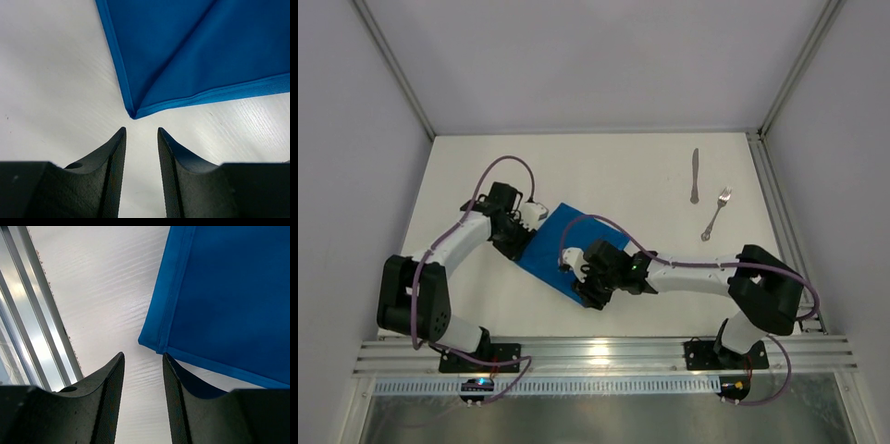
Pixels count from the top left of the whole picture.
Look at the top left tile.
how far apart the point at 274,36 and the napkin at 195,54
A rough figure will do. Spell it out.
Sixty-seven millimetres.
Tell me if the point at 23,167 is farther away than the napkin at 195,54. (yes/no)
No.
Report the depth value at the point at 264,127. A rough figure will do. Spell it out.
Two hundred eight millimetres.
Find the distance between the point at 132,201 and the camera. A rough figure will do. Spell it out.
Two hundred eighty-five millimetres.
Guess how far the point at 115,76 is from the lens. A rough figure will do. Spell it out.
One hundred sixty-nine millimetres.
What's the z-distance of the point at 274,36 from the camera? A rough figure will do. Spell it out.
One hundred forty-eight millimetres.
